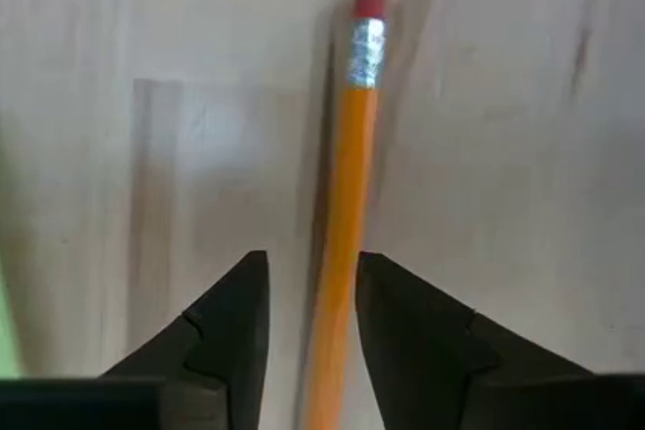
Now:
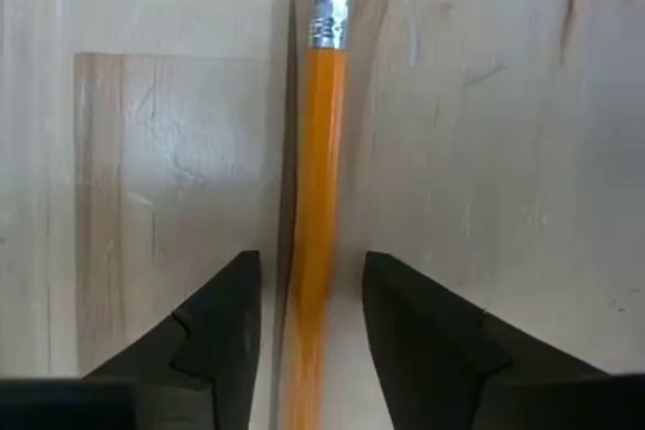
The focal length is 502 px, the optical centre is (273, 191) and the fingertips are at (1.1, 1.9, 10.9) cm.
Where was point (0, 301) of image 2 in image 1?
[61, 295]
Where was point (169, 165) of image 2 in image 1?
[215, 179]
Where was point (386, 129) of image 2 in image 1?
[411, 152]
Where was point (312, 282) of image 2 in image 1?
[335, 282]
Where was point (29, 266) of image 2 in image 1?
[87, 264]
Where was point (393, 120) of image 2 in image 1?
[418, 145]
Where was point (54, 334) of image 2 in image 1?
[106, 325]
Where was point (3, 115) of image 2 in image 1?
[70, 131]
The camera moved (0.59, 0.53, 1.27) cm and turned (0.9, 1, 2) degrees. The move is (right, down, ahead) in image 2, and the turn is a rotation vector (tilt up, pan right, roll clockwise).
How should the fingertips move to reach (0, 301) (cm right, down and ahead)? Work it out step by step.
Same point in image 1: (61, 295)
Lens distortion: small
With the camera's turn undone = (61, 295) rotated by (-0.9, -1, -2) degrees = (54, 312)
Disparity in x = 54 - 0 = 54 px
Pixels from centre = 54 - 273 = -219 px
Depth = (focal length * move right - pixels from centre * move ahead) / disparity = (502 * 0.59 - (-219) * 1.27) / 54 = (296.18 - (-278.13)) / 54 = 574.31 / 54 = 10.6 cm
Right of the camera = (x - centre x) * depth / focal length = (0 - 273) * 10.6 / 502 = -5.8 cm
Down from the camera = (y - centre y) * depth / focal length = (301 - 191) * 10.6 / 502 = 2.3 cm
Offset = (right, down, depth) - fingertips = (-5.8, 2.3, 10.6) - (1.1, 1.9, 10.9) = (-6.9, 0.4, -0.3) cm
Between the fingers? no
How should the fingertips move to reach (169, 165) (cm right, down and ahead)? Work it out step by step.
Same point in image 1: (215, 179)
Lens distortion: small
With the camera's turn undone = (215, 179) rotated by (-0.9, -1, -2) degrees = (206, 189)
Disparity in x = 206 - 169 = 37 px
Pixels from centre = 206 - 273 = -67 px
Depth = (focal length * move right - pixels from centre * move ahead) / disparity = (502 * 0.59 - (-67) * 1.27) / 37 = (296.18 - (-85.09)) / 37 = 381.27 / 37 = 10.3 cm
Right of the camera = (x - centre x) * depth / focal length = (169 - 273) * 10.3 / 502 = -2.1 cm
Down from the camera = (y - centre y) * depth / focal length = (165 - 191) * 10.3 / 502 = -0.5 cm
Offset = (right, down, depth) - fingertips = (-2.1, -0.5, 10.3) - (1.1, 1.9, 10.9) = (-3.2, -2.4, -0.6) cm
Between the fingers? no
